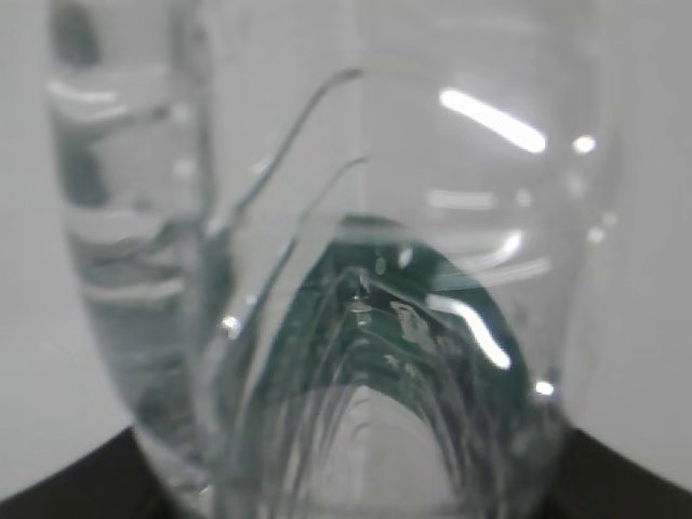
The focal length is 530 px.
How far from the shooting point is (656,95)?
302 millimetres

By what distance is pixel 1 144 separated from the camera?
0.238 meters

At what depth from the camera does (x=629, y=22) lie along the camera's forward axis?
0.309m

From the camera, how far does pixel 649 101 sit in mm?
302

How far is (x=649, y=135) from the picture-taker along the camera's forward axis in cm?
29.9

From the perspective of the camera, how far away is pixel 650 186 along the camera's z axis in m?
0.297
